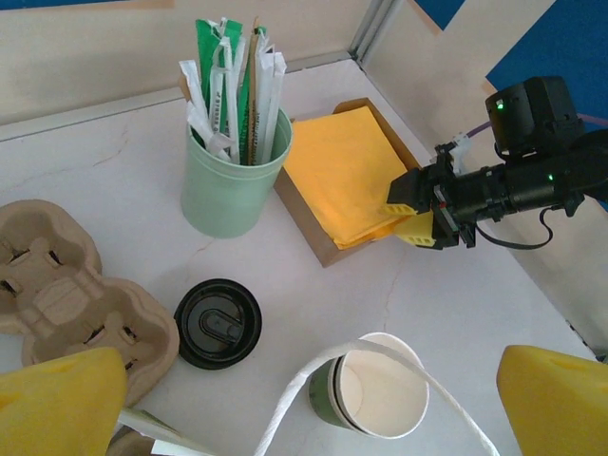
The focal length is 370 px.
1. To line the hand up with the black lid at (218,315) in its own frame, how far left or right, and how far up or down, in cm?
The gripper should go 9.6 cm left and 18.9 cm down.
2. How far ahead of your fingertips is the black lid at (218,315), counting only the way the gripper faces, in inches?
Around 9.9 in forward.
